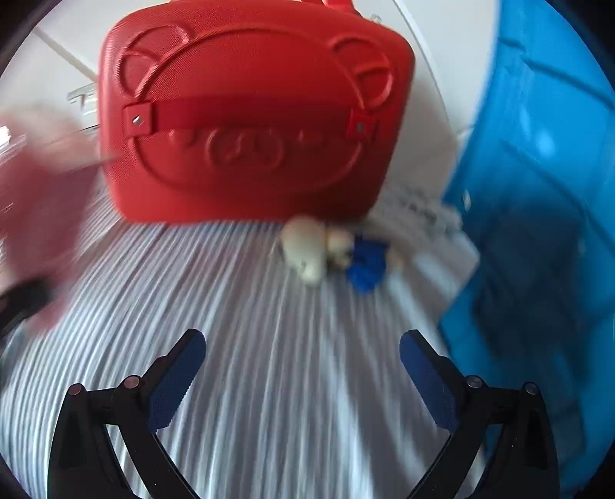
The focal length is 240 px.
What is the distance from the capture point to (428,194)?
43.4 centimetres

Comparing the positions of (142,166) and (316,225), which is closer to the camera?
(142,166)

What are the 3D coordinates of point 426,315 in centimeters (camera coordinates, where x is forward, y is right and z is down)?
(20.6, 12.0, 5.2)

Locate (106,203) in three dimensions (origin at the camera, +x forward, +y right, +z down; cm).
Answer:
(25.0, -28.8, -8.6)

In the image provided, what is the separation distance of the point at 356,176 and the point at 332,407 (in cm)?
19.4

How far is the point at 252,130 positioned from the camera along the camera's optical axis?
152mm

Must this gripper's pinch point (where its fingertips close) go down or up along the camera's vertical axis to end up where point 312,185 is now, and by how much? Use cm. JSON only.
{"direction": "up", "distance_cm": 10.4}

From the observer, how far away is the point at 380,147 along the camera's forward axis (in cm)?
18.9

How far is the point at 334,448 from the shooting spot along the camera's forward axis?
117 mm

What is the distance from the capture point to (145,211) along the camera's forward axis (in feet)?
0.578

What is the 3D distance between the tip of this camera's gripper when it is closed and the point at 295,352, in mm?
48

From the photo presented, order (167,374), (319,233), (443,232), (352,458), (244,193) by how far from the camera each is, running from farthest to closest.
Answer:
(443,232)
(319,233)
(244,193)
(352,458)
(167,374)

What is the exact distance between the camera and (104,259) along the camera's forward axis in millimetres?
186

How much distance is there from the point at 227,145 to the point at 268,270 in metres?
0.116

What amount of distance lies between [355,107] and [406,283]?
6.94 inches

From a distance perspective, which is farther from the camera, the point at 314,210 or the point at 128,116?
the point at 314,210

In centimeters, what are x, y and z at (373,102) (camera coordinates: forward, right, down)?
(15.5, 5.7, -13.0)

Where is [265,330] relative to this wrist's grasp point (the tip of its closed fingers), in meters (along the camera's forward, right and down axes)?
(0.046, -0.030, 0.015)

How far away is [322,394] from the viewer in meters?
0.145

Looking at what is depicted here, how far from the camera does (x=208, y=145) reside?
5.96 inches

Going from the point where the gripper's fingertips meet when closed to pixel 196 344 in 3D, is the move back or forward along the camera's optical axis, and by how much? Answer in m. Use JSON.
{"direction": "back", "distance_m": 0.031}

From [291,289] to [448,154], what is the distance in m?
0.448

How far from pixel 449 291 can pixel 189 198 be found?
0.285 meters

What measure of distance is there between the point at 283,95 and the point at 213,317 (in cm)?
17.5

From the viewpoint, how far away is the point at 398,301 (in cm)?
21.3

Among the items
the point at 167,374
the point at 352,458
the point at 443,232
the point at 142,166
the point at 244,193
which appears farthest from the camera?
the point at 443,232
